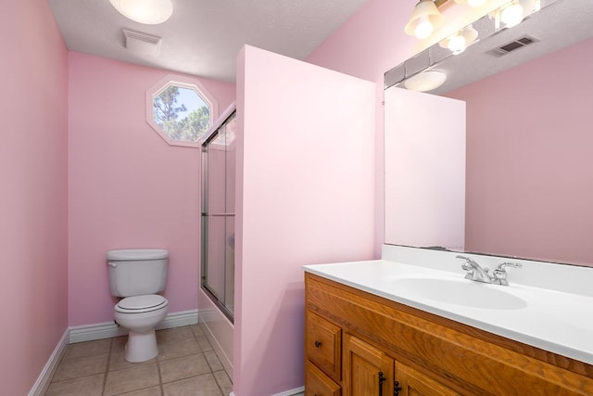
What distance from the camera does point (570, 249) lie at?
1.09 metres

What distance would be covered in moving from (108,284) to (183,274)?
0.63m

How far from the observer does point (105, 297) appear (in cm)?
272

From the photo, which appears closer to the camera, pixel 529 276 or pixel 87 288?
pixel 529 276

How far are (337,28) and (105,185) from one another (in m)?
2.38

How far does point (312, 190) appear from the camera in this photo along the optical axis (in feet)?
5.76

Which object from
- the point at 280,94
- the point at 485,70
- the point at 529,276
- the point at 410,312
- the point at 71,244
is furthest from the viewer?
the point at 71,244

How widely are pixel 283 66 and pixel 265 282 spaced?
1172 millimetres

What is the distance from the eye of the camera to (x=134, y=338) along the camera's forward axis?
2.30 metres

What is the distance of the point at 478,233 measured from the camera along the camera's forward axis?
1380 millimetres

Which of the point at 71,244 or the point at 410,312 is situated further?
the point at 71,244

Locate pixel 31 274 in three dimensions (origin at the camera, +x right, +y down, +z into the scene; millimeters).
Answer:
(-1491, 432, 1706)

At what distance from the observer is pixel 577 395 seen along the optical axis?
1.96ft

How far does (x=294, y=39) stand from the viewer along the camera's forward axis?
8.02ft

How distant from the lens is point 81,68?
2.67m

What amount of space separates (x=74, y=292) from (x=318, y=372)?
7.72 feet

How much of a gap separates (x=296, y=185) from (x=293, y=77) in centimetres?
60

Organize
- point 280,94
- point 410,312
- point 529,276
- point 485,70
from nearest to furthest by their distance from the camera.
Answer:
point 410,312, point 529,276, point 485,70, point 280,94

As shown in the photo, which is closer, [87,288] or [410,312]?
[410,312]

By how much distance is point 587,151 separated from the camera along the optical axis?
1.06m

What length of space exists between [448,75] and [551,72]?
1.47 feet

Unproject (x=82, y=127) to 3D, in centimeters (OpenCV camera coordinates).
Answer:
(-187, -61, 264)

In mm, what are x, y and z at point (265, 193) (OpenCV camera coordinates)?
(-165, -25, 1611)
